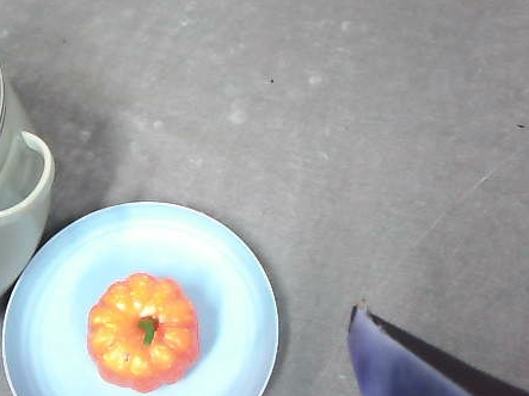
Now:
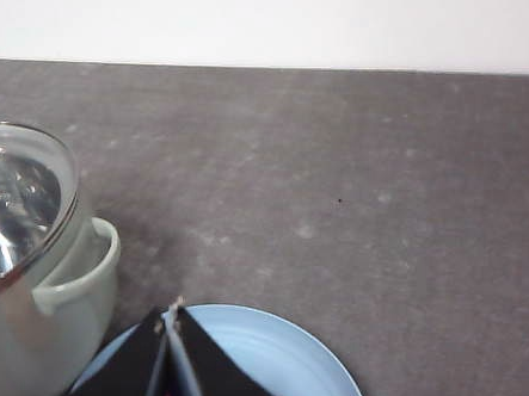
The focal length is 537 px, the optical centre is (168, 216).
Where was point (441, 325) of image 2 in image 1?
[347, 216]
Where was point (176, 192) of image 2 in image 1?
[107, 64]
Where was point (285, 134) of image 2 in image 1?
out of view
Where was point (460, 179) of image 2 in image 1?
[388, 61]
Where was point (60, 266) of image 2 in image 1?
out of view
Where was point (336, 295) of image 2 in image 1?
[259, 186]
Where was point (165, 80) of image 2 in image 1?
out of view
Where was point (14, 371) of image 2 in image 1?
out of view
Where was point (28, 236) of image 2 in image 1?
out of view
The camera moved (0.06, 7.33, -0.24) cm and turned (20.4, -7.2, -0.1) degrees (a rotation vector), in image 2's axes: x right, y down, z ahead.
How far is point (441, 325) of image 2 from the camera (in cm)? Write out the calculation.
In image 1: (347, 216)
Lens distortion: small
Corrected for the turn = (347, 216) rotated by (-20.4, 7.2, 0.1) degrees = (442, 422)
Disparity in y = 422 - 325 = 97 px
Pixels from centre = 422 - 216 = 206 px
Depth = (focal length · move down - pixels from centre · move ahead) / disparity = (537 · 7.33 - 206 · (-0.24)) / 97 = (3936.21 - (-49.44)) / 97 = 3985.65 / 97 = 41.1 cm
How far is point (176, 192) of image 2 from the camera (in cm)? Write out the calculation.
In image 1: (107, 64)
Lens distortion: small
Corrected for the turn = (107, 64) rotated by (-20.4, 7.2, 0.1) degrees = (176, 260)
Disparity in y = 260 - 192 = 68 px
Pixels from centre = 260 - 216 = 44 px
Depth = (focal length · move down - pixels from centre · move ahead) / disparity = (537 · 7.33 - 44 · (-0.24)) / 68 = (3936.21 - (-10.56)) / 68 = 3946.77 / 68 = 58.0 cm
